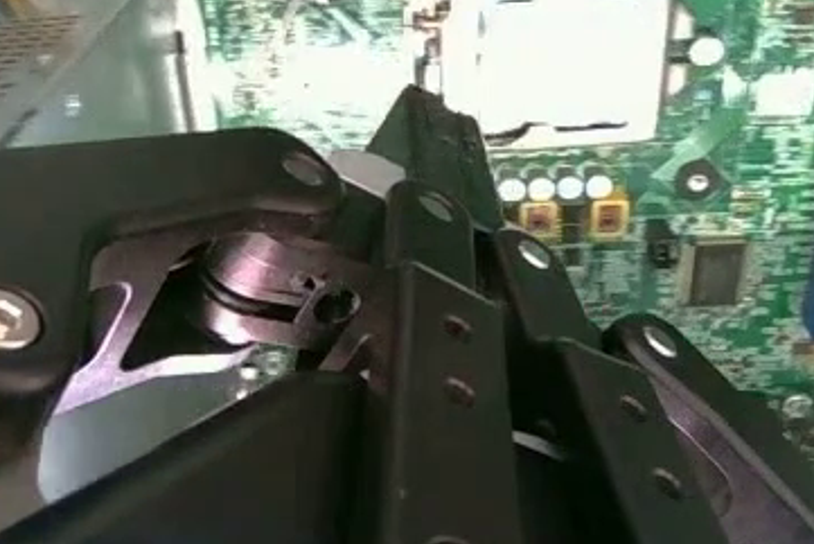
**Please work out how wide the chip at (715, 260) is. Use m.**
0.016m.

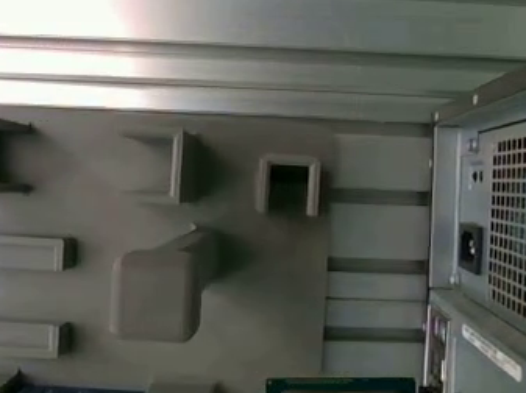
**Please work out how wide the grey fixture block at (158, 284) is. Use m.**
0.031m.

